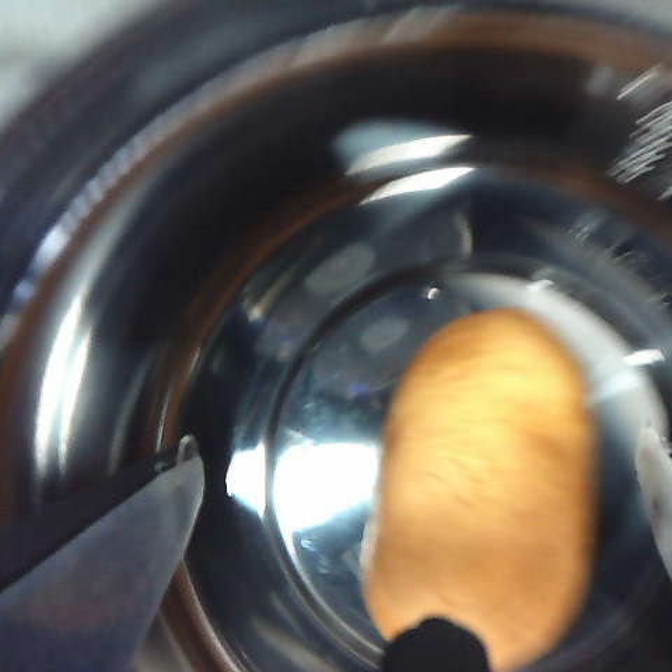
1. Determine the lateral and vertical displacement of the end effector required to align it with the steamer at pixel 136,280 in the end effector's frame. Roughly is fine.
0.07 meters to the left and 0.03 meters up
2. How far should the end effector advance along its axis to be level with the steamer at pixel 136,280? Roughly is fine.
0.04 meters
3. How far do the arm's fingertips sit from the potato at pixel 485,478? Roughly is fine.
0.02 meters
